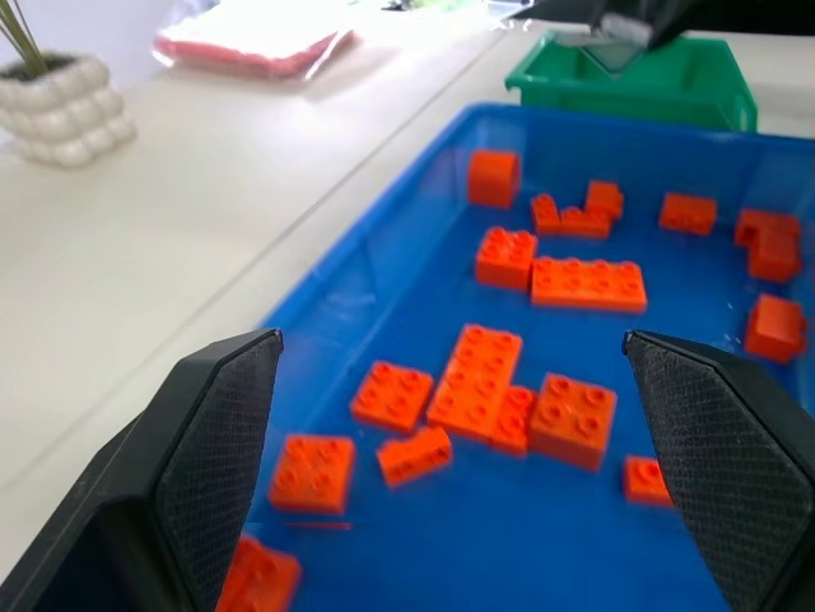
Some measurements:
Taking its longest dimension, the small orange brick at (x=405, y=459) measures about 1.2 inches.
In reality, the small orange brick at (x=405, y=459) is 0.7 inches wide.
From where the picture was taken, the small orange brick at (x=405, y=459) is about 8.0 inches away.
